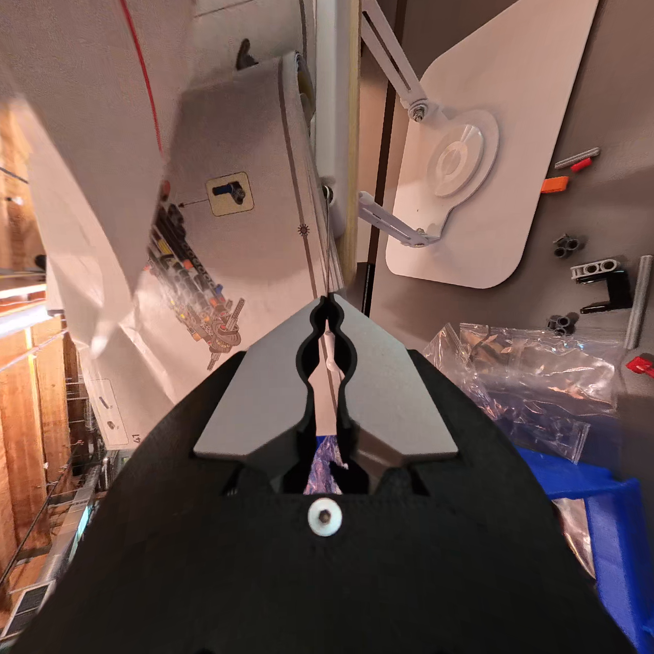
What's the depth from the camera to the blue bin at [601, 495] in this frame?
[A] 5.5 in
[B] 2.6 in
A
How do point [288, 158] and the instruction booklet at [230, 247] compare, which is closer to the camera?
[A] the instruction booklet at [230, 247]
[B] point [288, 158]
B
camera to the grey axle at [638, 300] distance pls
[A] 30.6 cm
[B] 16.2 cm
B
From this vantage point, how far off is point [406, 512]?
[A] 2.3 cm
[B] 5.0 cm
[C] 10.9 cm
B
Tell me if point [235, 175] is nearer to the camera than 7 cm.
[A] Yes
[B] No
B
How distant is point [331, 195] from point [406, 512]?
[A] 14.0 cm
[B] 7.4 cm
A
